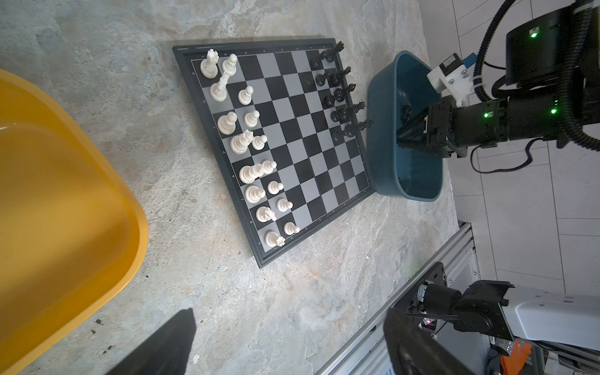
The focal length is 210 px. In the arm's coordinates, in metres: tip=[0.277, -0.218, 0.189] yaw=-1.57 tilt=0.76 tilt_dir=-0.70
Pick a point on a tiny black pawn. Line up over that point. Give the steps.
Tiny black pawn: at (330, 53)
Going straight down, the gripper lands at: (206, 259)
Offset right in the image ≈ 0.167 m
Offset up in the image ≈ 0.284 m
Image right, in the arm's axes = (cos(yaw), sin(yaw)) = (cos(-1.57), sin(-1.57)) = (0.001, -1.000)
Image up, in the arm's axes = (-sin(yaw), cos(yaw)) = (1.000, 0.001)
Move = offset right · image right + offset up · image up = 0.167 · (0.001, -1.000) + 0.284 · (1.000, 0.001) = (0.284, -0.167) m
Target = tip + move = (0.277, -0.218) + (0.284, -0.167) = (0.561, -0.385) m
Length of the move = √(0.284² + (-0.167)²) = 0.329 m
Lined up before moving (within 0.02 m)? 0.329 ≥ 0.02, so no
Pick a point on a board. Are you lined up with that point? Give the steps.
Board: at (323, 173)
Going straight down, the gripper lands at: (206, 259)
Offset right in the image ≈ 0.162 m
Offset up in the image ≈ 0.108 m
Image right, in the arm's axes = (cos(yaw), sin(yaw)) = (cos(-1.57), sin(-1.57)) = (0.001, -1.000)
Image up, in the arm's axes = (-sin(yaw), cos(yaw)) = (1.000, 0.001)
Move = offset right · image right + offset up · image up = 0.162 · (0.001, -1.000) + 0.108 · (1.000, 0.001) = (0.108, -0.162) m
Target = tip + move = (0.277, -0.218) + (0.108, -0.162) = (0.385, -0.380) m
Length of the move = √(0.108² + (-0.162)²) = 0.195 m
Lined up (within 0.02 m)? 0.195 ≥ 0.02, so no
